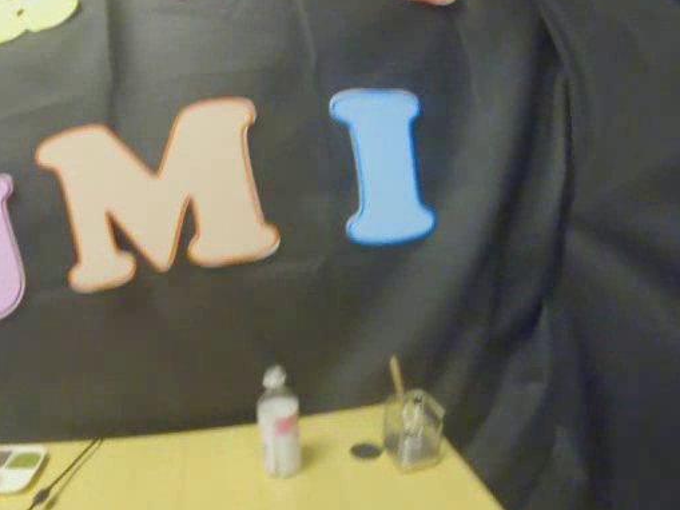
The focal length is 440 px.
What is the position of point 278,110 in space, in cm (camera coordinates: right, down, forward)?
(-8.2, -27.2, 66.6)

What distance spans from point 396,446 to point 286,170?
0.512m

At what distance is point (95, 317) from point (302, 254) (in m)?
0.368

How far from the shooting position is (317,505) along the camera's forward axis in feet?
1.602

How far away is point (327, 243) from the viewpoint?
0.715 m

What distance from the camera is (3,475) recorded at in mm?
460

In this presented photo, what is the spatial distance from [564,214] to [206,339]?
2.490 ft

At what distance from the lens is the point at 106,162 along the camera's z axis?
1.959 feet

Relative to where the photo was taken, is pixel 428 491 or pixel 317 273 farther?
pixel 317 273

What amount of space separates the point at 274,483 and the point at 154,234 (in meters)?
0.480

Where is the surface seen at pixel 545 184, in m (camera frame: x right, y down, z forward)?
(0.424, -0.181, 0.794)

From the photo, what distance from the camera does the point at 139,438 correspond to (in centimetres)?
66.4

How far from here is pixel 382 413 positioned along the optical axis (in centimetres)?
77.0

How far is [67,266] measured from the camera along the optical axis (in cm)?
59.5

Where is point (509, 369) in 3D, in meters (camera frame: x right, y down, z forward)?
(0.378, 0.247, 0.846)

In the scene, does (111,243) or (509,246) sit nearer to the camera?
(111,243)

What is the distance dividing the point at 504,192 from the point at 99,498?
919 millimetres

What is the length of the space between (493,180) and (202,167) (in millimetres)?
513

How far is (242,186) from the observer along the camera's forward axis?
26.11 inches

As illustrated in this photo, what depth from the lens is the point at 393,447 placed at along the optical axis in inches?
23.20
